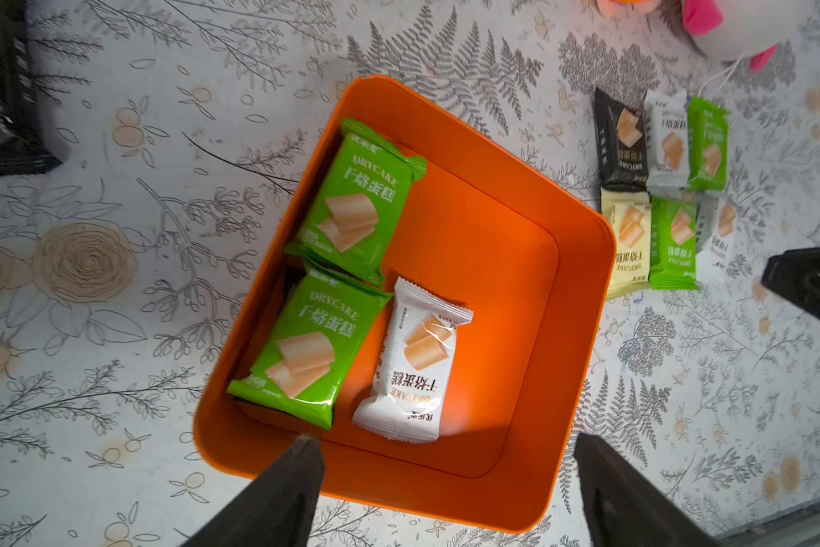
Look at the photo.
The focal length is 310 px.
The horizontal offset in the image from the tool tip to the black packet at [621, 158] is 152 mm right.
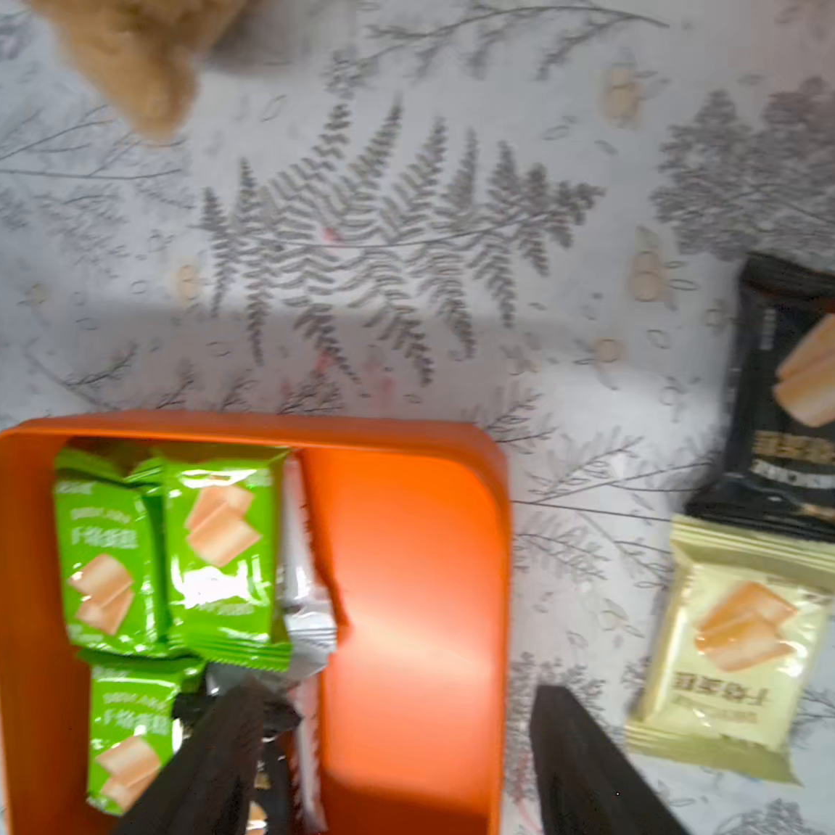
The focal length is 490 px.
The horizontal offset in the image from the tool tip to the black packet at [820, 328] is 131 mm right.
